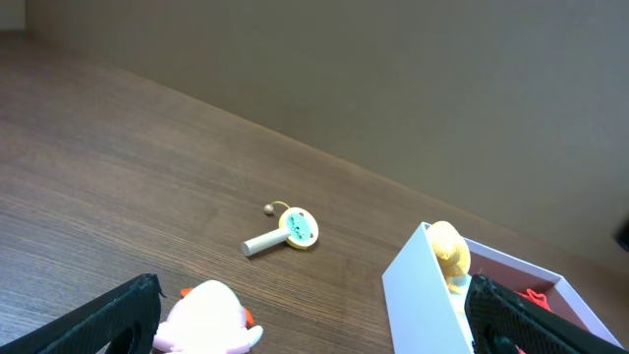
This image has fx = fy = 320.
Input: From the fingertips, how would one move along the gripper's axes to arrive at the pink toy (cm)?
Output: 7.2 centimeters left, 10.7 centimeters down and 7.2 centimeters forward.
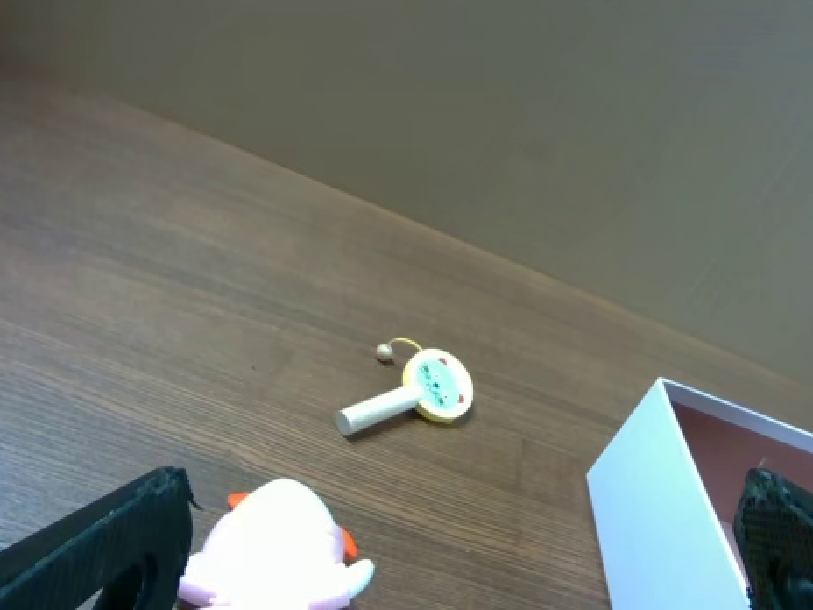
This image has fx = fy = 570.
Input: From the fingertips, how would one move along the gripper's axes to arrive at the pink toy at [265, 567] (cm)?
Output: 7.3 centimeters left, 10.7 centimeters down and 7.1 centimeters forward.
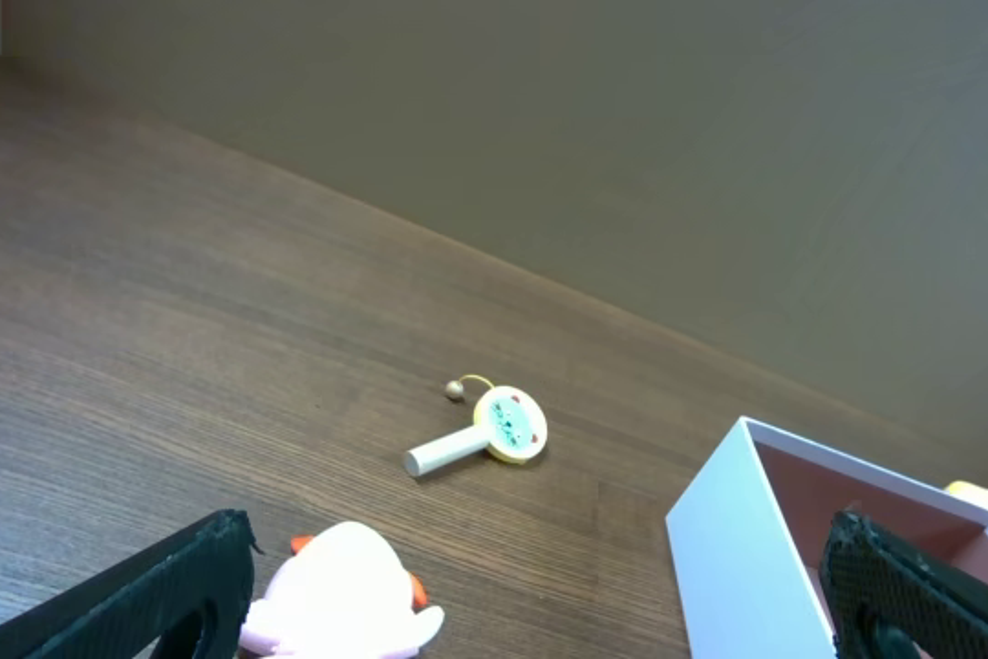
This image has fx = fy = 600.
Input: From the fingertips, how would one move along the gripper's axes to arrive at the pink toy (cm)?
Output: 7.2 centimeters left, 10.7 centimeters down and 7.2 centimeters forward.
